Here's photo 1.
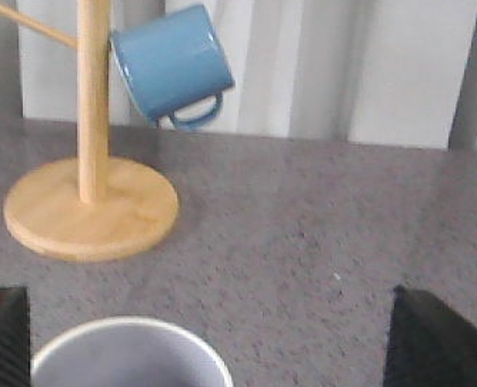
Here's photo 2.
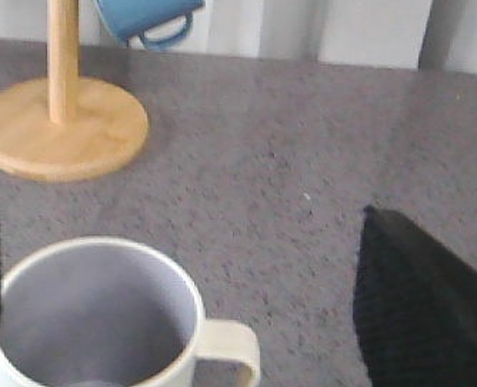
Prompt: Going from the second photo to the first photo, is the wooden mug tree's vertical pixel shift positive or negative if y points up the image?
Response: negative

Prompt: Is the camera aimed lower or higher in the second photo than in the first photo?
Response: lower

